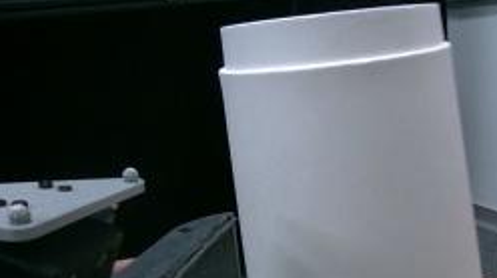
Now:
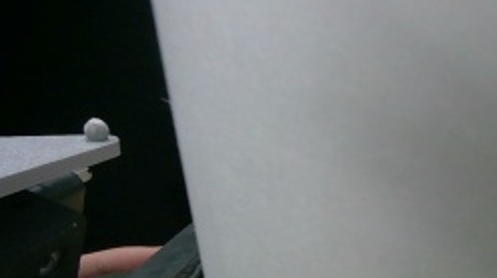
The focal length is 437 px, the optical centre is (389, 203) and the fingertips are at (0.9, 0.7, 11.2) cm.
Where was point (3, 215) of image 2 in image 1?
[75, 228]
